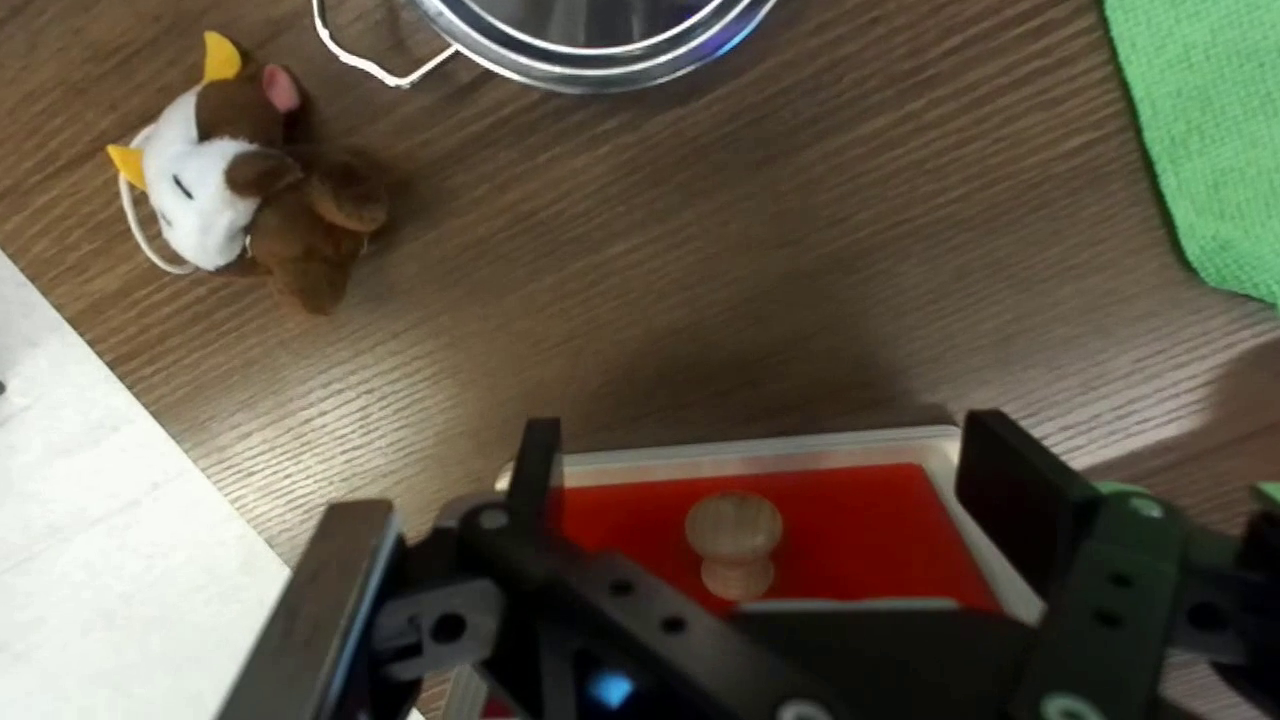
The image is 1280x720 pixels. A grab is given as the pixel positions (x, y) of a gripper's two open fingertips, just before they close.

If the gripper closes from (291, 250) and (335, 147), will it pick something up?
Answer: No

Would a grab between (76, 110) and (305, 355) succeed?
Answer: No

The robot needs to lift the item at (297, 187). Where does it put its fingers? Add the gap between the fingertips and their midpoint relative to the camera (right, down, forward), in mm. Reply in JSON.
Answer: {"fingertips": [[181, 65], [386, 301]], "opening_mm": 78, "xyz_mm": [-96, -47, 202]}

